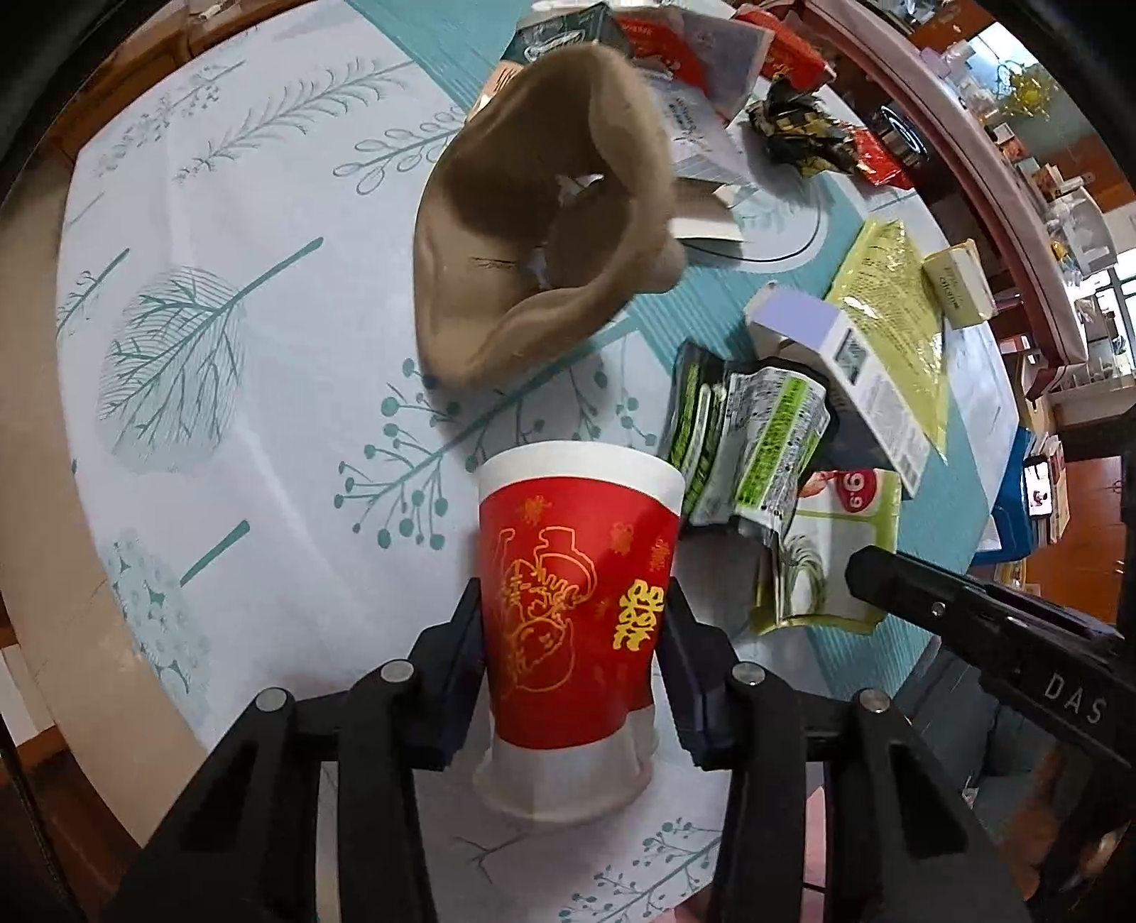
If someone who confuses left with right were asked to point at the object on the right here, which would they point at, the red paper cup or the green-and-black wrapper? the red paper cup
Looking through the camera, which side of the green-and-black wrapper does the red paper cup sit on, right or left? left
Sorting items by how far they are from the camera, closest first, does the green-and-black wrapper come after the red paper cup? yes
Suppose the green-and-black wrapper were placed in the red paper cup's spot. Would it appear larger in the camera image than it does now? yes
